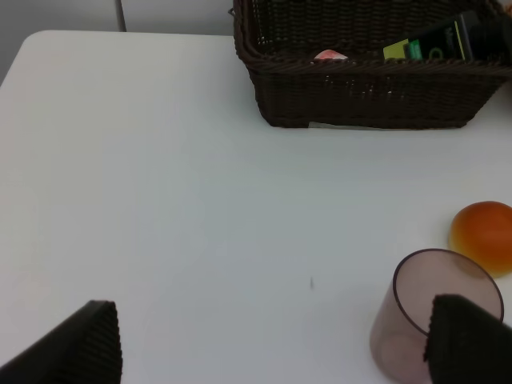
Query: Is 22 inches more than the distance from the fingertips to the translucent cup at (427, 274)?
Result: yes
